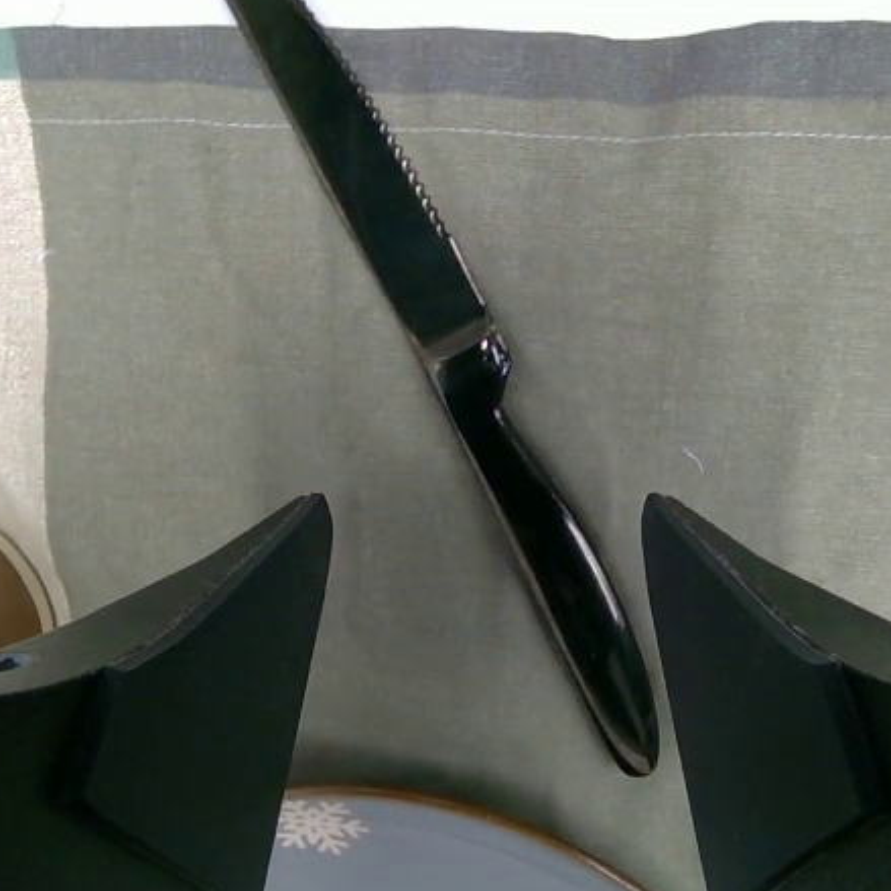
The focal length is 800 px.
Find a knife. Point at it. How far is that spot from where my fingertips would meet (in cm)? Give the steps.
Where the fingertips would meet: at (485, 514), depth ≈ 14.9 cm
Knife: at (380, 197), depth ≈ 16.8 cm
Ahead = object depth − fingertip depth = 16.8 − 14.9 = 1.9 cm
Right of the fingertips ≈ -2.2 cm
Down from the fingertips ≈ -6.4 cm
Straight-line distance = √(ahead² + right² + down²) = √(1.9² + (-2.2)² + (-6.4)²) = 7.0 cm
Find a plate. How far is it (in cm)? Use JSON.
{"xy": [346, 841], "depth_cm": 19.4}
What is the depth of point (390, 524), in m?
0.182
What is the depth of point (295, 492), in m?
0.183
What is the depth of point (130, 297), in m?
0.181
